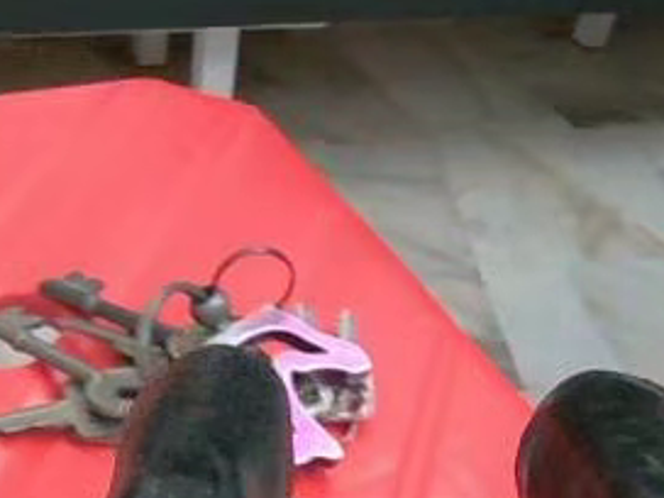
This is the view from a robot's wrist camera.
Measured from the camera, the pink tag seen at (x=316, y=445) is 0.261 m away.
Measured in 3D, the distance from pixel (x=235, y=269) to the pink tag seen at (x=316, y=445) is 0.087 m.
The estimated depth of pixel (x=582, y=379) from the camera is 0.100 m.
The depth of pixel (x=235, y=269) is 0.331 m.
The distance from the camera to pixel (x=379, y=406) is 0.287 m.
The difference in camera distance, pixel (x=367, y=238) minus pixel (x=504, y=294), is -0.756 m.
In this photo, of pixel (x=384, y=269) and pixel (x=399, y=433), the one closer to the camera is pixel (x=399, y=433).
